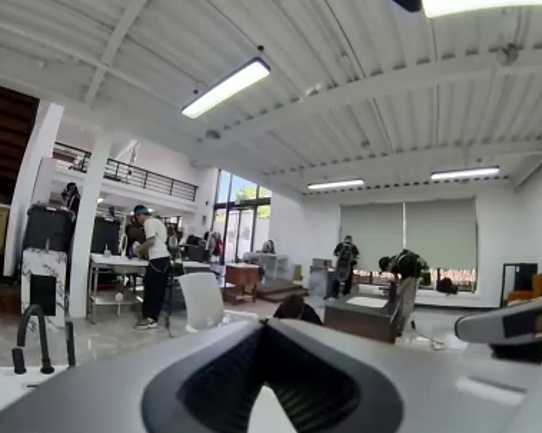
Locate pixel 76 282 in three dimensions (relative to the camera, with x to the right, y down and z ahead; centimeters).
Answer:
(-231.2, 79.1, 196.4)

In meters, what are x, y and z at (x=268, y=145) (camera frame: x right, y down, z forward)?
(-0.042, -1.207, 3.538)

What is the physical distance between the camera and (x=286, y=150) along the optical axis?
3.710 metres

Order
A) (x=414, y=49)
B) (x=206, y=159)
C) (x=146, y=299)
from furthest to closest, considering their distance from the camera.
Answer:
(x=206, y=159), (x=146, y=299), (x=414, y=49)

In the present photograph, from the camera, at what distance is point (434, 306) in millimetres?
4131

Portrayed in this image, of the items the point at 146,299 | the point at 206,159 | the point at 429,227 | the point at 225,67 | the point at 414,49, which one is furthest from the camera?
the point at 429,227

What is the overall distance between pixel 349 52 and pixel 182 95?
6.293 feet

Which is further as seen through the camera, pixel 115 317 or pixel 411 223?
pixel 411 223

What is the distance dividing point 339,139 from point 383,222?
106.31 inches

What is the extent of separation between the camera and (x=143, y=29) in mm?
1353

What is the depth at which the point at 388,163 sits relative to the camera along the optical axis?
11.514ft

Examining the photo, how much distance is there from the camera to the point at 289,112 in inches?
95.39

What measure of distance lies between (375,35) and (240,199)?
445.9 centimetres

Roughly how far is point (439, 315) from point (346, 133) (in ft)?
13.442

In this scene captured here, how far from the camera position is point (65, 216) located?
208.5cm

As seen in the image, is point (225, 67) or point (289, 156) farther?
point (289, 156)

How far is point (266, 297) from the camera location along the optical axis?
4.414 m

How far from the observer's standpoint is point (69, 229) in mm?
2118

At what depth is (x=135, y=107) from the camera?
8.242 ft

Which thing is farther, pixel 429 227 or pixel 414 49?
pixel 429 227

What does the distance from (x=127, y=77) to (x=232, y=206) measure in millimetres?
3947

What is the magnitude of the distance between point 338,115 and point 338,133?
1.473 ft

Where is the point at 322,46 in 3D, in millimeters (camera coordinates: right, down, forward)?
(464, -1484, 1587)
